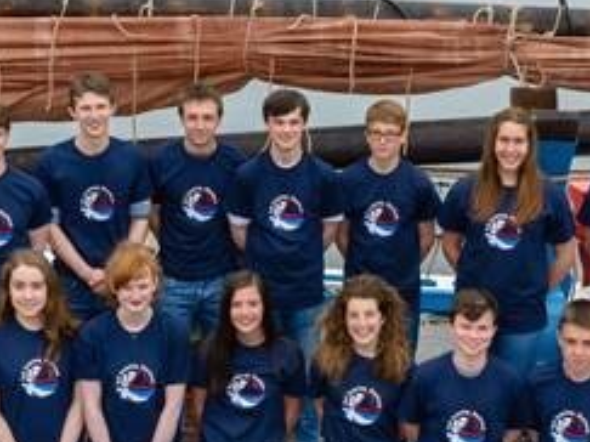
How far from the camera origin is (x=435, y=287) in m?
9.04

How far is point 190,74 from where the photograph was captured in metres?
6.51

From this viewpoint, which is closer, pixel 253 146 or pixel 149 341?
pixel 149 341

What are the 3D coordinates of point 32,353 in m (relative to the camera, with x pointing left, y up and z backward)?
(0.85, -0.43, -5.21)

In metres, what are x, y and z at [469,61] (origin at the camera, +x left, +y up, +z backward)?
(-0.71, 0.65, -6.51)

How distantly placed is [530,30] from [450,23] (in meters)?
0.33

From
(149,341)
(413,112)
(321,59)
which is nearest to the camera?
(149,341)

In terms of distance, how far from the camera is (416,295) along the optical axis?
6207 millimetres

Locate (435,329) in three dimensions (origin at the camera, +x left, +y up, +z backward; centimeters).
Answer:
(-74, -57, -838)

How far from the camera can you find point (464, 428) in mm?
5120

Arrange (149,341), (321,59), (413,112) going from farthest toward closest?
(413,112) > (321,59) > (149,341)

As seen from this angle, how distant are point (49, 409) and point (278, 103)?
1.37m

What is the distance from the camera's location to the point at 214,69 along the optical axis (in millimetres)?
6491

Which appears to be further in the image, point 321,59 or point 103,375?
point 321,59

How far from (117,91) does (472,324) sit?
217 cm

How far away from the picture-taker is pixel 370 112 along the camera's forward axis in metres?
5.76

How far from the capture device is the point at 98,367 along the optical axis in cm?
524

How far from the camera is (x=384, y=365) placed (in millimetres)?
5168

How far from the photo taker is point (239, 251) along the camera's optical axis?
239 inches

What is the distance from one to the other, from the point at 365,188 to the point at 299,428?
1250mm

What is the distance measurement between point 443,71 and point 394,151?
2.58ft

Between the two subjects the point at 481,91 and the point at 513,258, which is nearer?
the point at 513,258

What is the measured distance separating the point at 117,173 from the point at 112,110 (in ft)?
1.28
